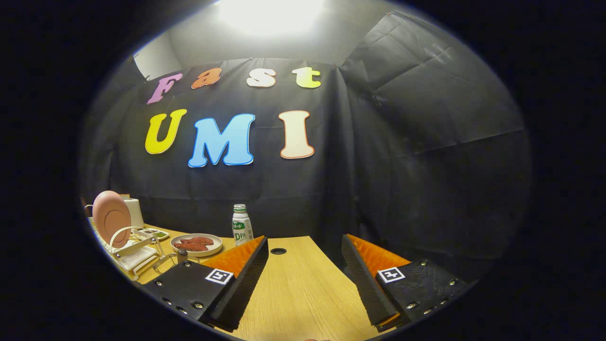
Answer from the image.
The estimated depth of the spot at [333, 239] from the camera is 727 mm.
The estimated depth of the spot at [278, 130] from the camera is 737 mm.
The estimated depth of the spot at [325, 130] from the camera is 788 mm.
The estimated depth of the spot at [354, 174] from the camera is 760 mm.
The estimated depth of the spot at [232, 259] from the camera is 91 mm.
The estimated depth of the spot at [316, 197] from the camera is 735 mm.
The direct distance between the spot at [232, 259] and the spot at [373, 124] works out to 757 mm.
